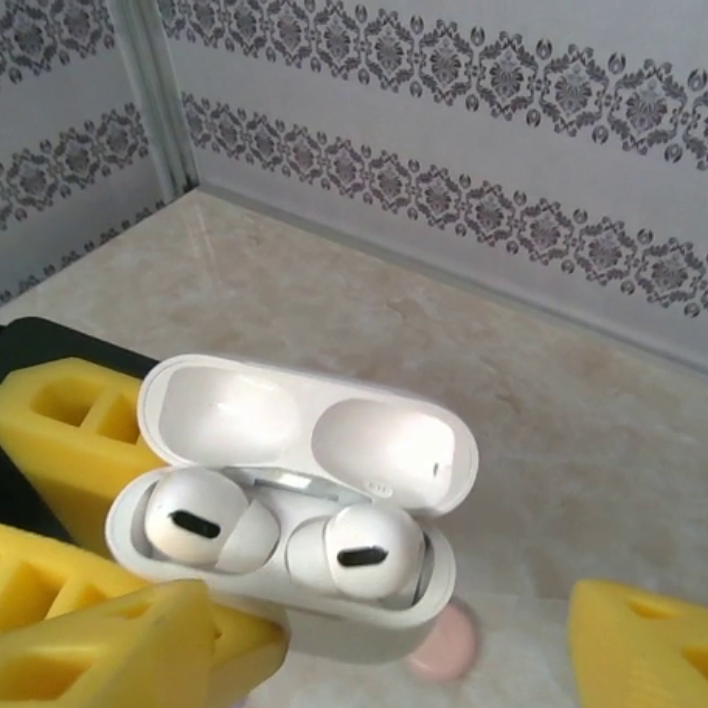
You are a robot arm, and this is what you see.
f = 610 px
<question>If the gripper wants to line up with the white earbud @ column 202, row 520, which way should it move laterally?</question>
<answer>Left</answer>
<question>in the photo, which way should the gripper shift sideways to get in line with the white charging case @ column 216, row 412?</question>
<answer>Left</answer>
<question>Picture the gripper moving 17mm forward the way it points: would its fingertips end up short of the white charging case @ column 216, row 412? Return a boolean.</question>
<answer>True</answer>
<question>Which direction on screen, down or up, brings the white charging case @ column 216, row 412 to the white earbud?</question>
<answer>Down</answer>
